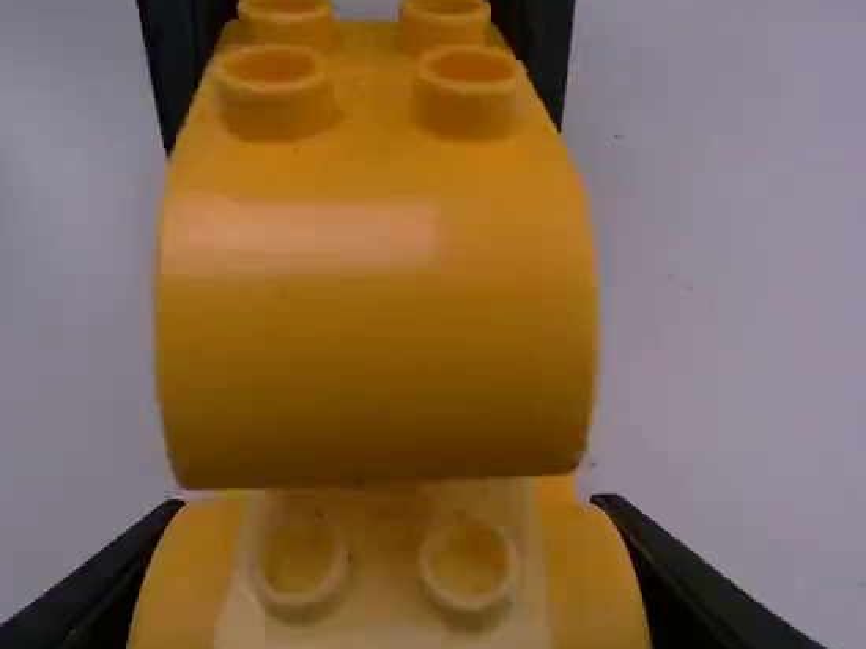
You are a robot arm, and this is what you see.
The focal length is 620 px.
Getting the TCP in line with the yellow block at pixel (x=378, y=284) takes 0.1 inches left and 2.1 inches up.
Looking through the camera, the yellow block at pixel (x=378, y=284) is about 1.9 inches away.
